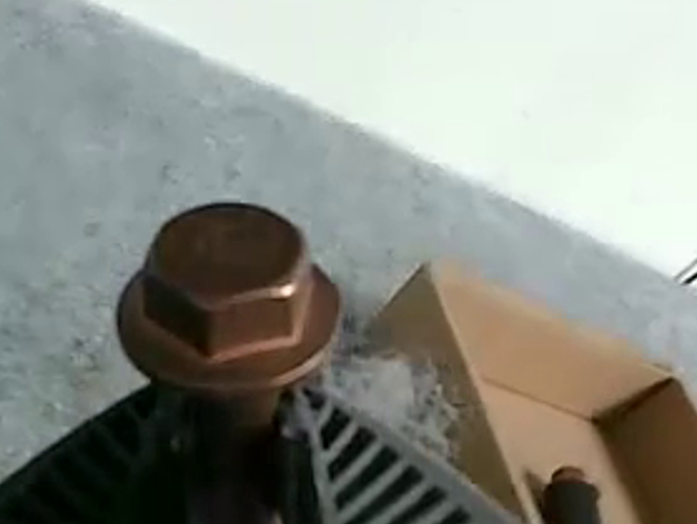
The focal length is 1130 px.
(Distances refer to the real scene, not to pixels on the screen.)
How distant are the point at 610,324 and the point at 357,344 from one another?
23.1 centimetres

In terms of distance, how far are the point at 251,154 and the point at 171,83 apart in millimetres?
46

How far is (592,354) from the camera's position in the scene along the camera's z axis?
1.571ft

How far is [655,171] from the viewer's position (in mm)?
679

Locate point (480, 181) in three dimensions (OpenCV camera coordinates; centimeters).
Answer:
(7.4, -4.5, 64.1)

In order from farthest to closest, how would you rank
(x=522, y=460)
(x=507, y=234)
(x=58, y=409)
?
(x=507, y=234) → (x=522, y=460) → (x=58, y=409)

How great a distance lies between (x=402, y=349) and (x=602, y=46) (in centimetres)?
25.9

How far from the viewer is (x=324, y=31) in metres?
0.538

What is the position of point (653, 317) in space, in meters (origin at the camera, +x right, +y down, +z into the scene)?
(0.175, 0.032, 0.669)

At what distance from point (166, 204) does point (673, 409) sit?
0.792 ft

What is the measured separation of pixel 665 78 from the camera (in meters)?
0.629

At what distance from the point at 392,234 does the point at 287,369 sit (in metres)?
0.417

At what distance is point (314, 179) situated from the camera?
19.95 inches

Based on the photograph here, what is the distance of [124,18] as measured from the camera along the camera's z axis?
494 mm

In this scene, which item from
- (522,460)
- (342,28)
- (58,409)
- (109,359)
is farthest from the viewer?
(342,28)

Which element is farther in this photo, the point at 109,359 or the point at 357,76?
the point at 357,76

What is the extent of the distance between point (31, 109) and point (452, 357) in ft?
0.565

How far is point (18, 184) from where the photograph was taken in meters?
0.359

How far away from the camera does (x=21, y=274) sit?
329 millimetres

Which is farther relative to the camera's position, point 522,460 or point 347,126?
point 347,126

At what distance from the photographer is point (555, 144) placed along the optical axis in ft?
2.100

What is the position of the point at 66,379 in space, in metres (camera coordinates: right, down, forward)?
(-0.078, 0.033, 0.310)
